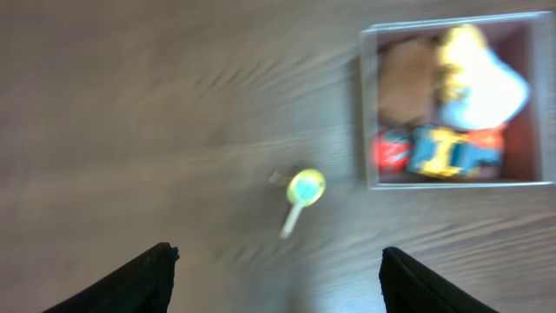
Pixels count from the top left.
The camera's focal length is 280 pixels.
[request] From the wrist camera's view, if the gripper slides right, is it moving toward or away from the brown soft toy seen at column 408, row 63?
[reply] Toward.
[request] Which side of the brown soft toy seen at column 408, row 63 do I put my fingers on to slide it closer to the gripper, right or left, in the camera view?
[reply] Right.
